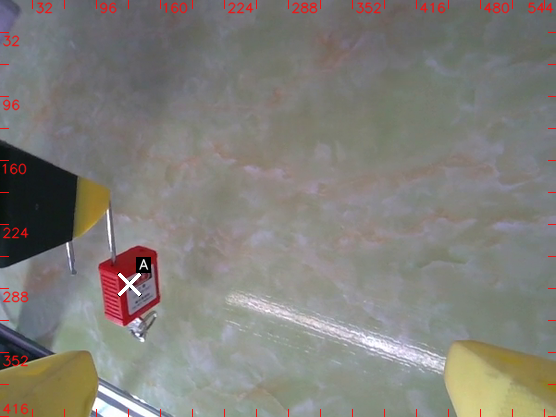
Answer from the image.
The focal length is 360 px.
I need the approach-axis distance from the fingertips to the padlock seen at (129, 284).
13.7cm
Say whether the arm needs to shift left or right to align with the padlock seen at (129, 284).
left
